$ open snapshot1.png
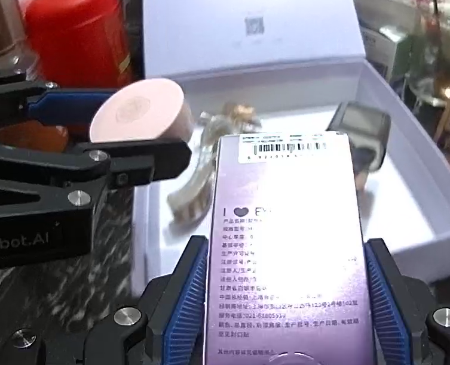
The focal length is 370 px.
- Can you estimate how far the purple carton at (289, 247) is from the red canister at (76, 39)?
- The distance is about 29.3 cm.
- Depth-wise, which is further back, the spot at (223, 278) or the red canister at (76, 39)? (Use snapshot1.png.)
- My answer is the red canister at (76, 39).
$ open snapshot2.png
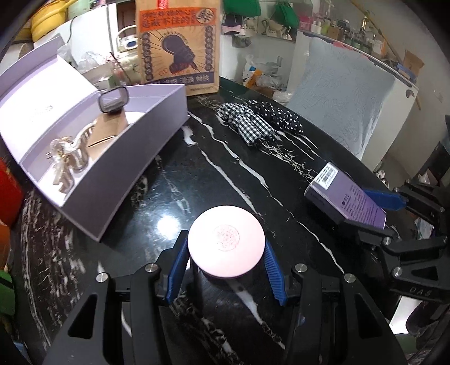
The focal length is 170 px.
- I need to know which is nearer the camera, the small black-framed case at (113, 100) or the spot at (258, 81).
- The small black-framed case at (113, 100) is closer to the camera.
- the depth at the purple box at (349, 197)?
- Estimated at 12.8 cm.
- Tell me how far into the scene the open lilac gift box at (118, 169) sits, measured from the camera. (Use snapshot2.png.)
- Depth: 14.3 cm.
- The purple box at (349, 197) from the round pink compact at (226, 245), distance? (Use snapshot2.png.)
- About 11.8 cm.
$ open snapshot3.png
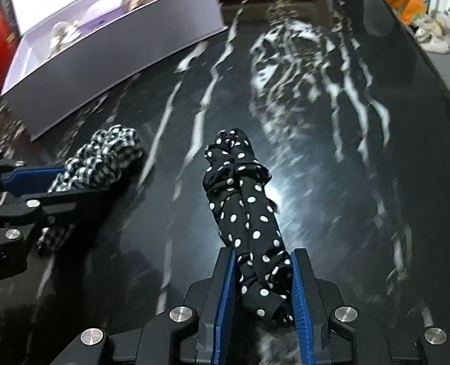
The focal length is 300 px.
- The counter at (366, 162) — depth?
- Roughly 15.0 cm.
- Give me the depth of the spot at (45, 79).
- Roughly 21.7 cm from the viewpoint.
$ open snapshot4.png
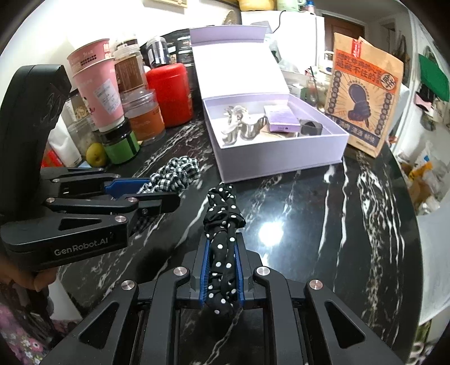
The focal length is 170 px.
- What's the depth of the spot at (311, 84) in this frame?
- Estimated at 37.9 cm.
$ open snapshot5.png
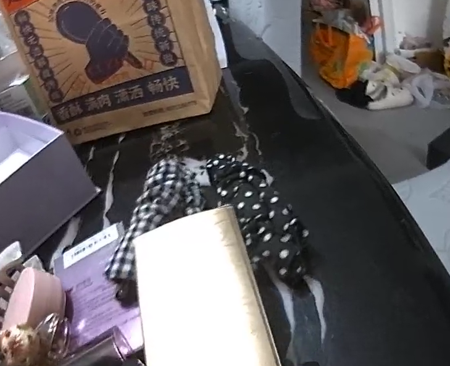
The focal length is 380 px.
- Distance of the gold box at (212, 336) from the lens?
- About 11.7 cm.
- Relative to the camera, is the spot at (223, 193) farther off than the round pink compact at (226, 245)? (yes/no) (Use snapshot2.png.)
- yes
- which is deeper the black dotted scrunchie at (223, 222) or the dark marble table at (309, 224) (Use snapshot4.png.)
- That would be the dark marble table.
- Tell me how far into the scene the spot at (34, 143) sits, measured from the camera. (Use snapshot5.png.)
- Somewhere near 34.2 cm.
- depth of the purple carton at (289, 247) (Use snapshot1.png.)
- The purple carton at (289, 247) sits about 11.3 cm away.
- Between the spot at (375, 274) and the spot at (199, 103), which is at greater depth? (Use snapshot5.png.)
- Looks like the spot at (199, 103).
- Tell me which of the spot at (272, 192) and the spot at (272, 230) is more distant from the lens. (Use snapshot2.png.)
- It would be the spot at (272, 192).
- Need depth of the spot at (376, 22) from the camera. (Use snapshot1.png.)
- I'd say 37.0 cm.
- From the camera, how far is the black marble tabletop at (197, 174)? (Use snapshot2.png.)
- Maybe 18.4 cm.
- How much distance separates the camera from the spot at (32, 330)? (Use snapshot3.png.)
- It's about 13.6 cm away.
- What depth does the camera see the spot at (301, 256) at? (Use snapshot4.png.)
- It's roughly 16.3 cm from the lens.
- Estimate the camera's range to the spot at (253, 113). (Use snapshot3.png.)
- 19.2 cm, roughly.
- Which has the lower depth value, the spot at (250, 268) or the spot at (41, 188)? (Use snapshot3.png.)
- Going with the spot at (250, 268).
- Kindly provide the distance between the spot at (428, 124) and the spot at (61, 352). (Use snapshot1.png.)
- 39.0 cm
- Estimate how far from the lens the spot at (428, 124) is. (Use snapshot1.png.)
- That's 34.9 cm.
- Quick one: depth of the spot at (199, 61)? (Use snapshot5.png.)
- Its depth is about 31.0 cm.
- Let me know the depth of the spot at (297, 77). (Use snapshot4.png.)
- The spot at (297, 77) sits about 37.2 cm away.
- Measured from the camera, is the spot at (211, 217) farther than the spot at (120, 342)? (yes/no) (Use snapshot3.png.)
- yes
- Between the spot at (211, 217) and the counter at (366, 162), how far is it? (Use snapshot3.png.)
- It's about 9.0 cm.
